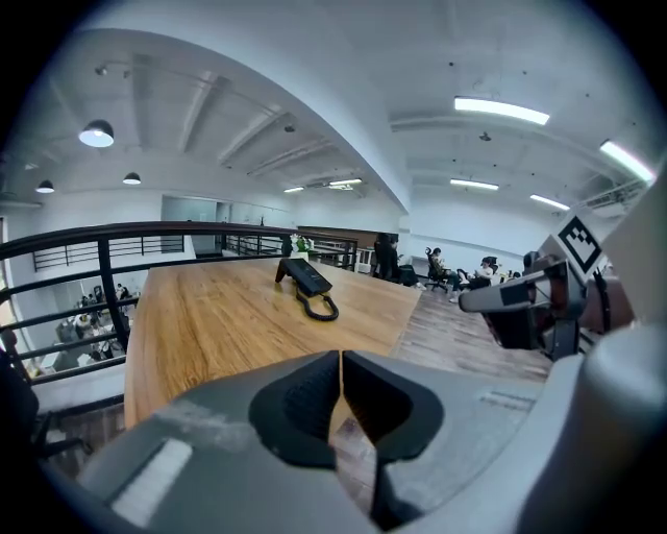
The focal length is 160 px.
Locate the telephone and estimate the distance from the camera (m). Write "null" for anything that's not in the picture.
[304, 274], 0.579 m
Along the viewing direction, how far away is point [474, 238]?
3.804 m
Where along the depth axis is point [476, 244], counting from the camera?
3.785 m
